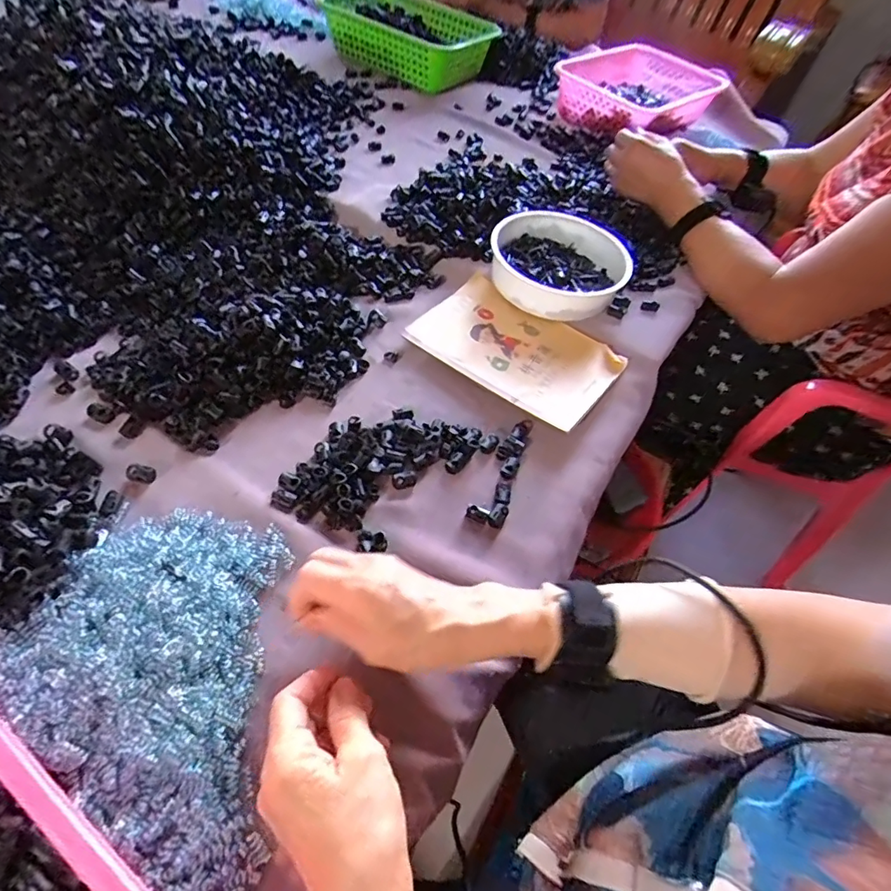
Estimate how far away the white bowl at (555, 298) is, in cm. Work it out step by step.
Edge pixels: (491, 266), (633, 266)
Real size ≈ 17.1 cm
Size in the image = 633 - 491 = 142 px
Focal length ≈ 500 px
Distance from the camera = focal length * real size / size in the image = 500 * 17.1 / 142 = 60.2 cm
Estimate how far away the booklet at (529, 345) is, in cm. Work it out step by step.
Edge pixels: (438, 304), (600, 398)
Real size ≈ 20.4 cm
Size in the image = sqrt((600 - 438)^2 + (398 - 304)^2) = 187 px
Distance from the camera = focal length * real size / size in the image = 500 * 20.4 / 187 = 54.5 cm
